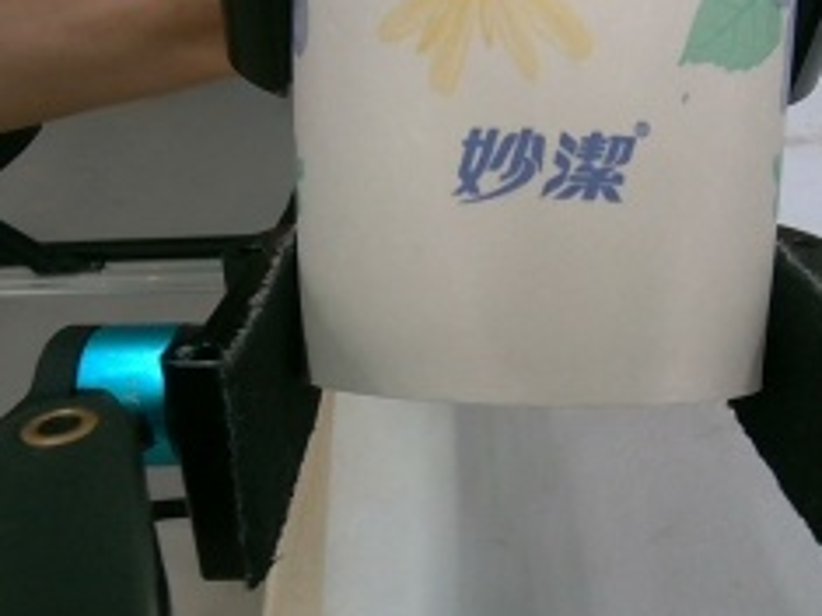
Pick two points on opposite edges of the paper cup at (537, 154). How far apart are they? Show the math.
Physical size ≈ 5.5 cm
Opposite edges: (299, 154), (778, 154)
Size in the image = 778 − 299 = 479 px
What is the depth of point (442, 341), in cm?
8.1
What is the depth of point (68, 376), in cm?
8.2
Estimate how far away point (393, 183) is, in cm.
8.1
